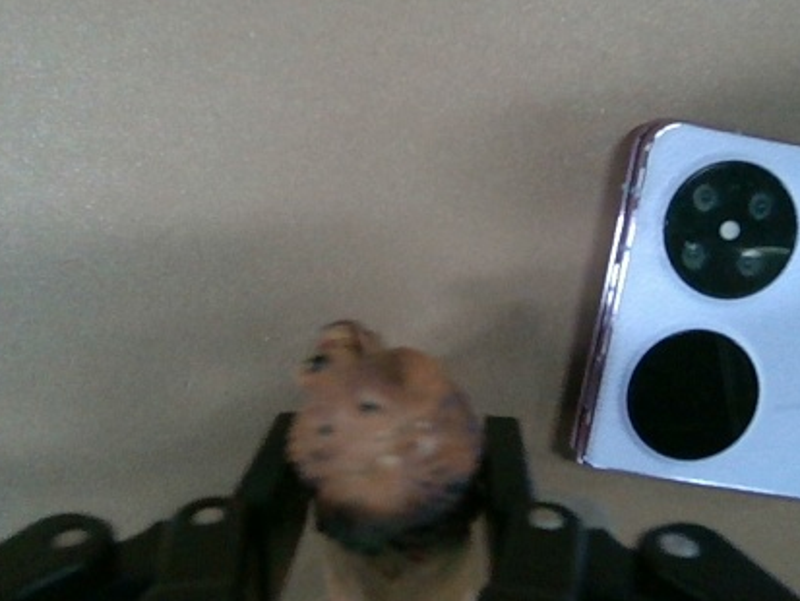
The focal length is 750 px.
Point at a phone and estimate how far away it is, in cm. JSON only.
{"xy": [768, 268], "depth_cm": 17.0}
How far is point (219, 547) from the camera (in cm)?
11.2
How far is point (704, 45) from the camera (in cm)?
18.2
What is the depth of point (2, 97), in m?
0.175
